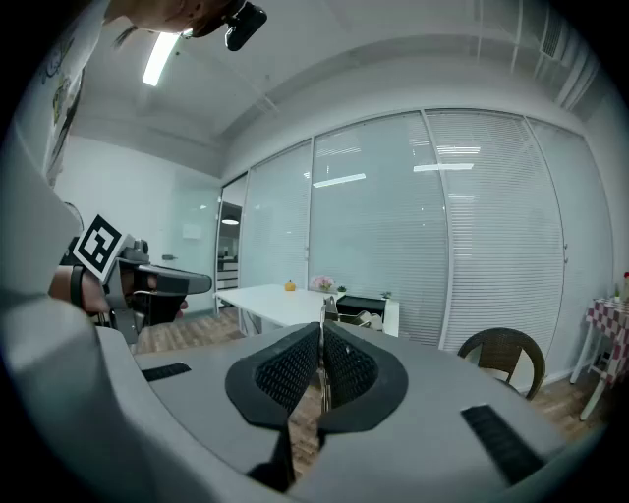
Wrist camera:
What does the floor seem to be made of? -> Wood or wood-look planks
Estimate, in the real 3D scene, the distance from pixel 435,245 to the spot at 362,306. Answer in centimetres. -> The distance is about 63.0 cm.
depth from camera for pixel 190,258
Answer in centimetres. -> 204.5 cm or so.
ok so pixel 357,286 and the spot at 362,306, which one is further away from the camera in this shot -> That's pixel 357,286.
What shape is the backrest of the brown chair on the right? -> Rounded, like an arch
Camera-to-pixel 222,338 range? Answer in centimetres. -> That's 158.1 cm.
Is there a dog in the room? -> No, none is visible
